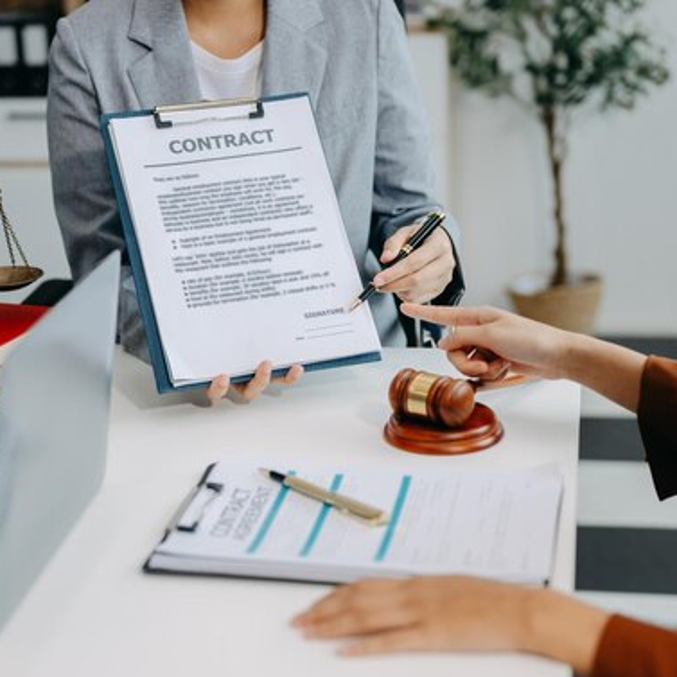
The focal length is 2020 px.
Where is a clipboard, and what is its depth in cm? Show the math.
Location: (354, 548)
Edges: (164, 530), (559, 516)
Size in pixels = sqrt((559 - 164)^2 + (530 - 516)^2) = 395 px
Real size ≈ 32.7 cm
Distance from the camera = focal length * real size / size in pixels = 2020 * 32.7 / 395 = 167.2 cm
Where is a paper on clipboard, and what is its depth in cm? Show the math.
Location: (236, 239)
Edges: (178, 110), (290, 365)
Size in pixels = sqrt((290 - 178)^2 + (365 - 110)^2) = 279 px
Real size ≈ 27.2 cm
Distance from the camera = focal length * real size / size in pixels = 2020 * 27.2 / 279 = 196.9 cm
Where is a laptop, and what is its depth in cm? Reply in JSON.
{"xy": [22, 482], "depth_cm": 150.6}
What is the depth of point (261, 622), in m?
1.570
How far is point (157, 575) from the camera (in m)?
1.645
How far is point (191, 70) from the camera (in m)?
2.244
